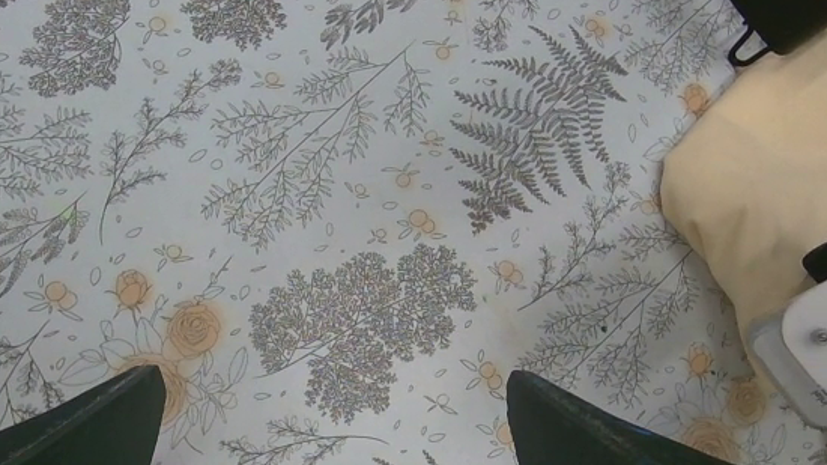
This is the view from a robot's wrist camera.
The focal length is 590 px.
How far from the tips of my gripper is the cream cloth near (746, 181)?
The cream cloth near (746, 181) is 32.2 centimeters away.
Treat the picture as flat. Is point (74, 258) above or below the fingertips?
In the picture, point (74, 258) is above the fingertips.
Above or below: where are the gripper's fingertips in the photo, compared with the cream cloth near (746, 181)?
In the photo, the gripper's fingertips are below the cream cloth near (746, 181).
